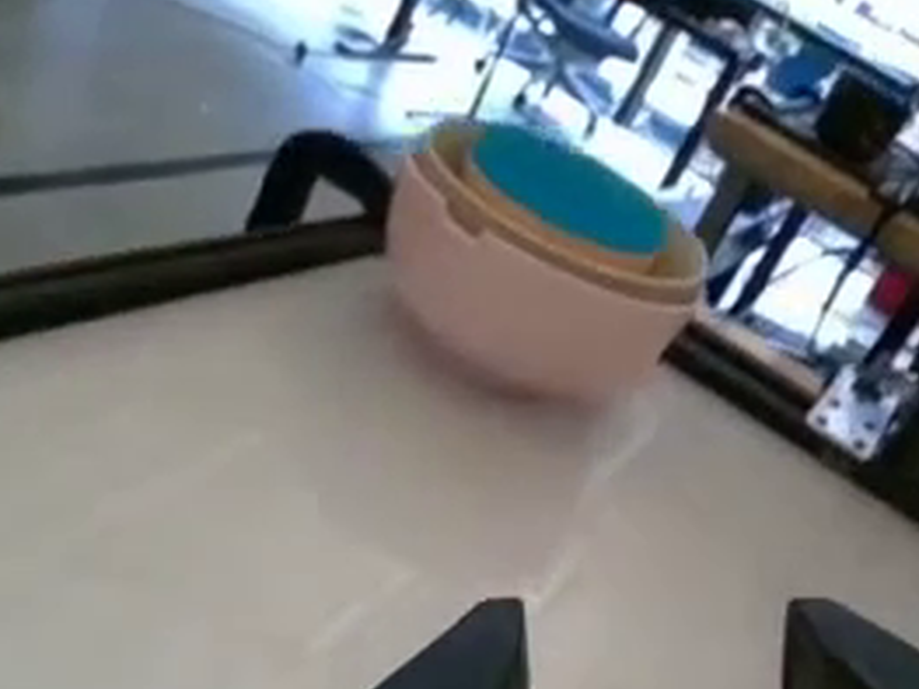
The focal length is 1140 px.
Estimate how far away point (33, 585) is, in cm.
35.7
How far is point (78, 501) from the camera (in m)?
0.40
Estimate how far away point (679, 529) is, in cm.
59.1
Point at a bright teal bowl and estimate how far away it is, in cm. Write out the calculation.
Position in the image: (553, 183)
Opposite edges: (480, 141), (662, 250)
Apparent size = √((662 − 480)² + (250 − 141)²) = 212 px
Physical size ≈ 11.8 cm
Depth = focal length × physical size / apparent size = 1140 × 11.8 / 212 = 63.5 cm
